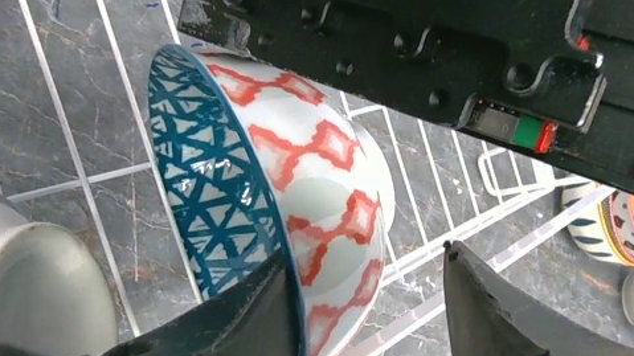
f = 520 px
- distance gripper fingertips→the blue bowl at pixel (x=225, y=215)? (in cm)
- I'd put it at 5.8 centimetres.
